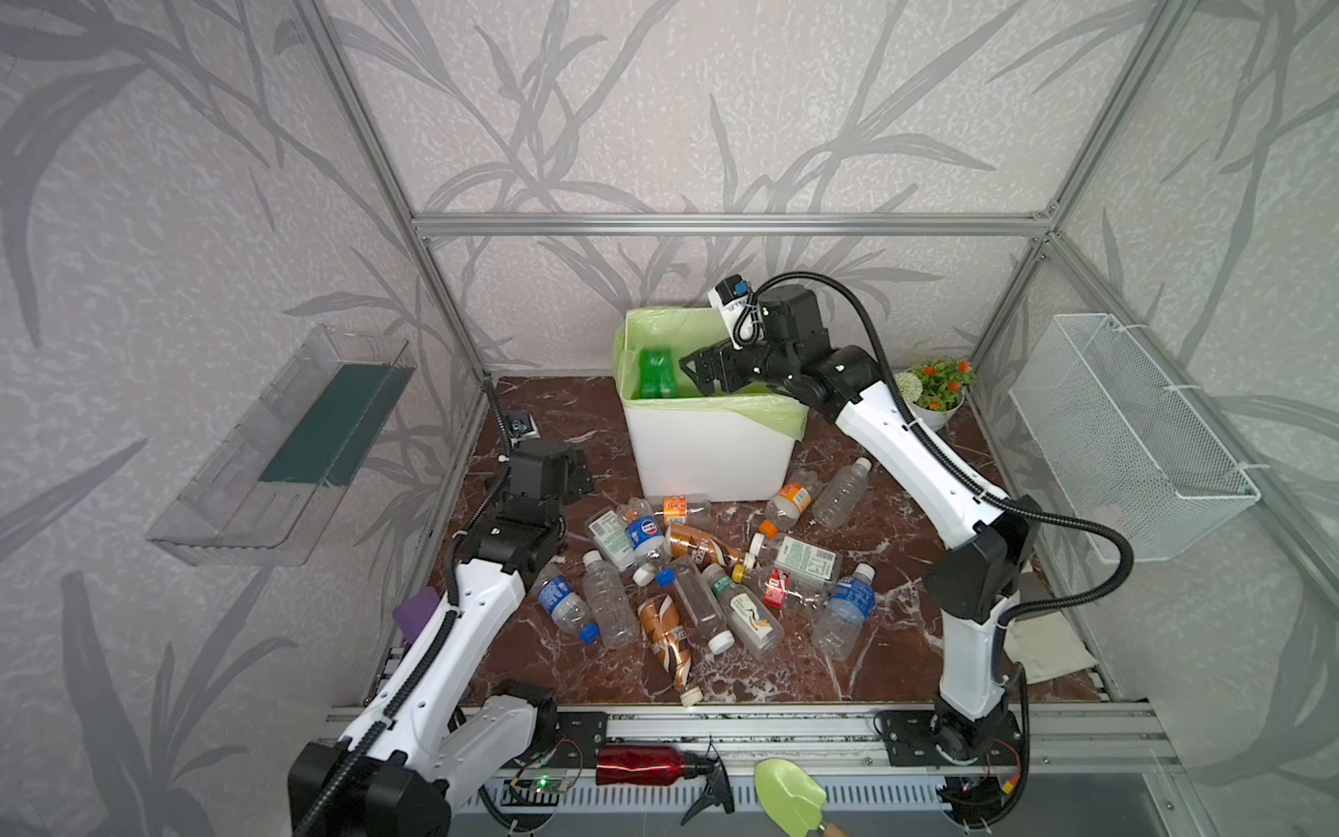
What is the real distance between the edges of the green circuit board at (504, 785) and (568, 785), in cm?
8.7
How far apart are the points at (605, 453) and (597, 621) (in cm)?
37.9
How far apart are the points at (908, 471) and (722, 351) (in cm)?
27.8
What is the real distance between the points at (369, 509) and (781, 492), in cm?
72.9
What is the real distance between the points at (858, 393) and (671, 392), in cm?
41.4
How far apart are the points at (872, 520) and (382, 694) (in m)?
0.818
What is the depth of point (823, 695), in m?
0.795
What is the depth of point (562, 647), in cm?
84.0
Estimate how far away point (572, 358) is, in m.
1.248
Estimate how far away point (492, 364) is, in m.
1.258
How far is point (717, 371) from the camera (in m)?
0.700
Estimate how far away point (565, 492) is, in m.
0.727
